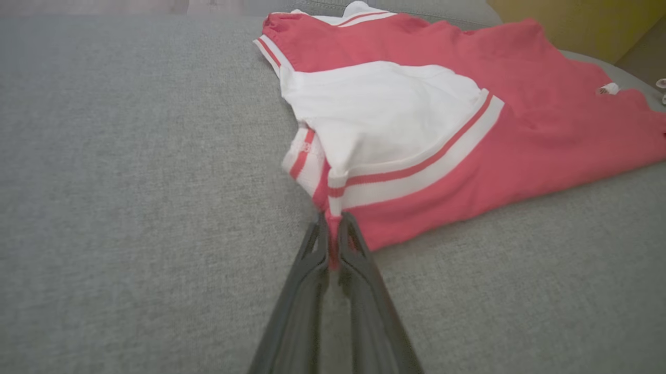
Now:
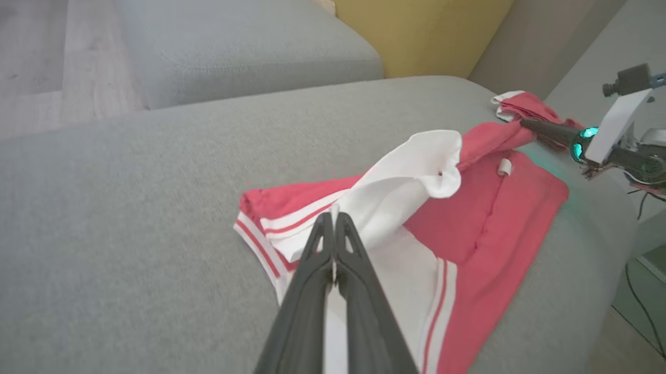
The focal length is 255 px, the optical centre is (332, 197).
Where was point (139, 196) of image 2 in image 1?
[244, 63]
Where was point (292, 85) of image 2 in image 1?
hidden
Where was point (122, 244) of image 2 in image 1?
[218, 97]
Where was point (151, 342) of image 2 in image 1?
[229, 195]
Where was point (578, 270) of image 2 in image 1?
out of view
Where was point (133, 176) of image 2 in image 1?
[242, 47]
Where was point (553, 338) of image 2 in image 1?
out of view
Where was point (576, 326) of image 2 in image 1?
out of view
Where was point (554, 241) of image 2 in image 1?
out of view
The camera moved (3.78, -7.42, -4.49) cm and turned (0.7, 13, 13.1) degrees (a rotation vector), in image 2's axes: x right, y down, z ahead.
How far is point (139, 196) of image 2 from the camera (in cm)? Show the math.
In image 1: (244, 63)
Lens distortion: small
Without the rotation = (244, 63) rotated by (-0.7, -13, -13.1) degrees = (141, 83)
Shift in y = 83 - 196 = -113 px
Pixels from centre = 83 - 197 = -114 px
Depth = (focal length * move down - pixels from centre * move ahead) / shift = (255 * (-7.42) - (-114) * (-4.49)) / (-113) = (-1892.1 - 511.86) / (-113) = -2403.96 / (-113) = 21.3 cm
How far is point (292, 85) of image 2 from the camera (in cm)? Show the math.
In image 1: hidden, so can't triangulate
Depth: about 55.1 cm
